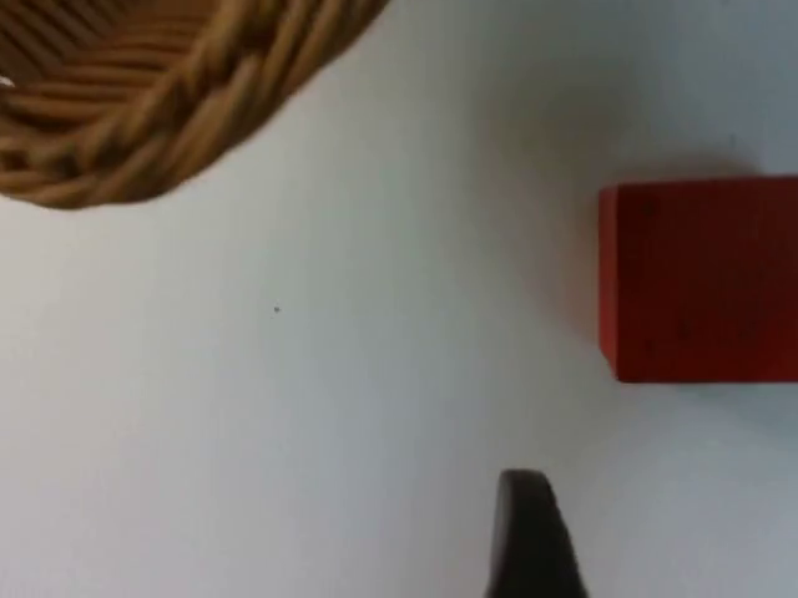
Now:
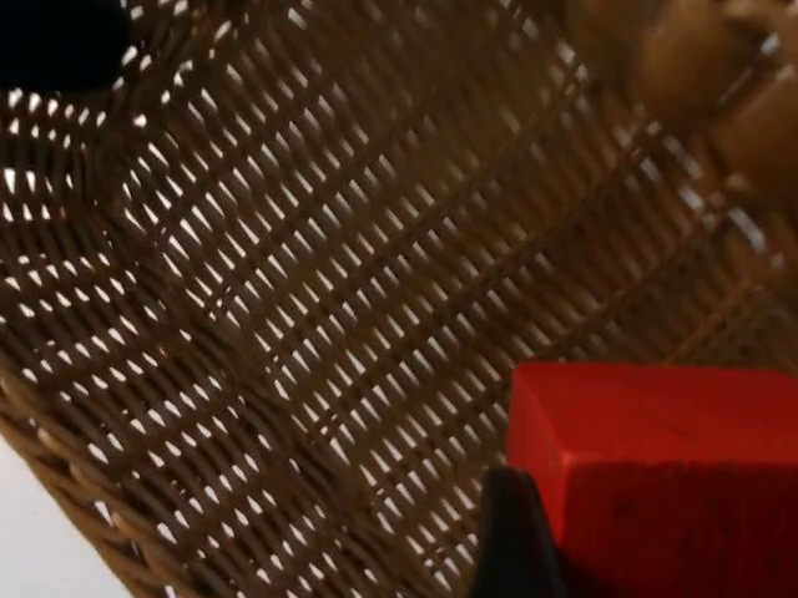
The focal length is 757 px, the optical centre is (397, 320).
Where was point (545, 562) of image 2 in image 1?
on the gripper
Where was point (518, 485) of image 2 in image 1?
on the gripper
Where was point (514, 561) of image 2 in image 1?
on the gripper
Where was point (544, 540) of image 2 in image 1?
on the gripper
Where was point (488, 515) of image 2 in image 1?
on the gripper
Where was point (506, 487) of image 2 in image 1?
on the gripper
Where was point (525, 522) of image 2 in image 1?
on the gripper
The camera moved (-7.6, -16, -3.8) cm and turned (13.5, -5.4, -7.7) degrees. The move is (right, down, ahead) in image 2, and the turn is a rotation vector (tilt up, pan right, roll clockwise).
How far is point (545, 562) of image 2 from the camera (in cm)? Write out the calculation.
In image 1: it moves with the camera, so can't triangulate
Depth by eye ≈ 9.0 cm
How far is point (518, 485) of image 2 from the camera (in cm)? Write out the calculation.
In image 1: it moves with the camera, so can't triangulate
Depth by eye ≈ 11.0 cm
